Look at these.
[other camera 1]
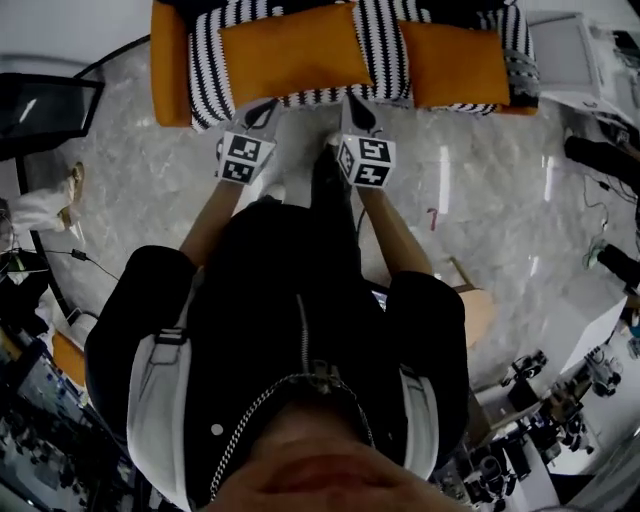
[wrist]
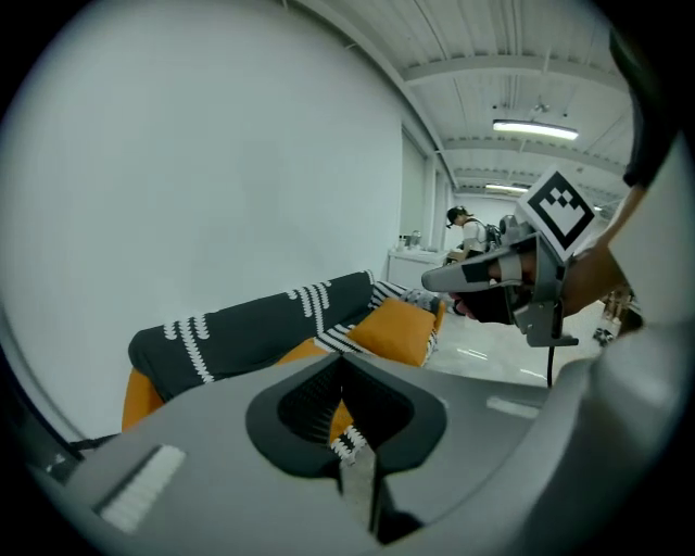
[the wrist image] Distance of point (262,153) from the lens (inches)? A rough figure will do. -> approx. 24 in
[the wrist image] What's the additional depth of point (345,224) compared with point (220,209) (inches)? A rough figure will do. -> approx. 22 in
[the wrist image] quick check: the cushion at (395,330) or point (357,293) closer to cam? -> the cushion at (395,330)
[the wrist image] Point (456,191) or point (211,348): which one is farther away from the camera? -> point (456,191)
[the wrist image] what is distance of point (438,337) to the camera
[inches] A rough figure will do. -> approx. 59 in
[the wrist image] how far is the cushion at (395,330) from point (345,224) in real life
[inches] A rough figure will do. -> approx. 30 in
